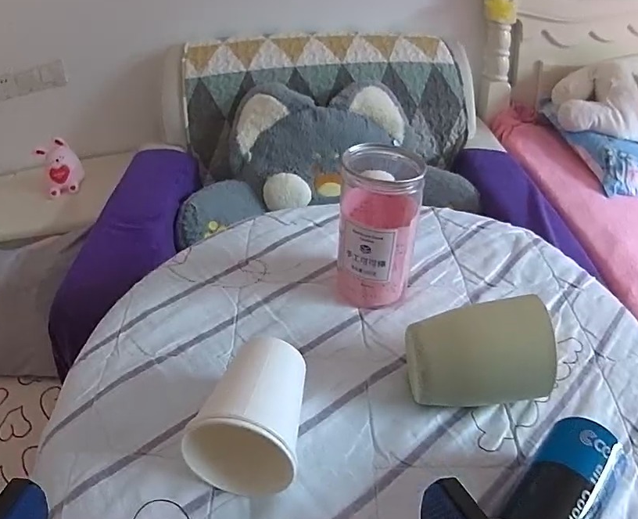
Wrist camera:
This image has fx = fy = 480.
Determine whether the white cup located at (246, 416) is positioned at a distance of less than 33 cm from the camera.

yes

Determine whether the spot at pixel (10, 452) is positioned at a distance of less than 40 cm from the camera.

no

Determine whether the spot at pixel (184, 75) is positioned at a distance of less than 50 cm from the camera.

no

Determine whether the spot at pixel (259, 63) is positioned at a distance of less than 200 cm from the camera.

yes

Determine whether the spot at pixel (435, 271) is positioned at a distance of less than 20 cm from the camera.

no

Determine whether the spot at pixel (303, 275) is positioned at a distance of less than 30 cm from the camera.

no

